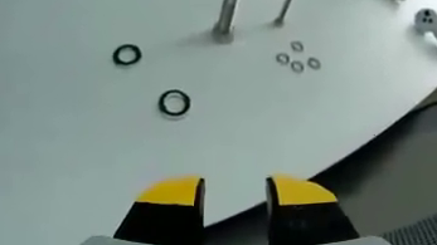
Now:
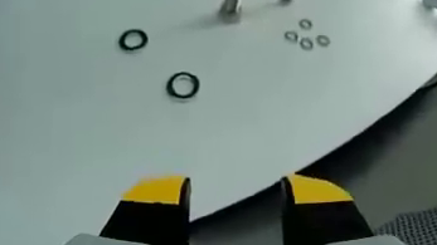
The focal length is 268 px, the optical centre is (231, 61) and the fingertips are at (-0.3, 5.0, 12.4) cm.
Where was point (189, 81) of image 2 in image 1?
[181, 99]
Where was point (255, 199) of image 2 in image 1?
[244, 216]
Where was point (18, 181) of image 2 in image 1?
[10, 189]
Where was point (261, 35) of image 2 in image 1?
[253, 56]
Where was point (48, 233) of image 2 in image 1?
[38, 240]
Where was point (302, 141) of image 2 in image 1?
[289, 158]
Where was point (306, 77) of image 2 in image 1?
[295, 99]
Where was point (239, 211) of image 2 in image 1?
[229, 229]
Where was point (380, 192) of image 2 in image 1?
[368, 211]
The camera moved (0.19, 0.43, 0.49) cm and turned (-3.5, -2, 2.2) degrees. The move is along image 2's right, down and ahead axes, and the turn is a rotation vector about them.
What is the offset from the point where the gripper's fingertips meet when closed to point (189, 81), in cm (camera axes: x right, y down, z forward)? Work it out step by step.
Match in image 1: (181, 99)
Lens distortion: small
With the camera's turn undone = (181, 99) rotated by (3.5, 2, -2.2) degrees = (192, 84)
Disparity in x = 192 − 189 = 3 px, too small to triangulate
Estimated depth ≈ 28.6 cm
Right of the camera = (x − centre x) × depth ÷ focal length = (189 − 231) × 28.6 ÷ 268 = -4.5 cm
Down from the camera = (y − centre y) × depth ÷ focal length = (81 − 61) × 28.6 ÷ 268 = 2.1 cm
Offset = (right, down, depth) − fingertips = (-4.5, 2.1, 28.6) − (-0.3, 5.0, 12.4) = (-4.2, -2.9, 16.2) cm
Between the fingers? no
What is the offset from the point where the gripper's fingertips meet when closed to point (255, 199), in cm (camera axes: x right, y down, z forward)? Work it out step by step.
Match in image 1: (244, 216)
Lens distortion: too large to triangulate
Estimated depth ≈ 22.9 cm
Right of the camera ≈ 2.3 cm
Down from the camera ≈ 13.1 cm
Offset = (right, down, depth) − fingertips = (2.3, 13.1, 22.9) − (-0.3, 5.0, 12.4) = (2.6, 8.1, 10.5) cm
Between the fingers? no
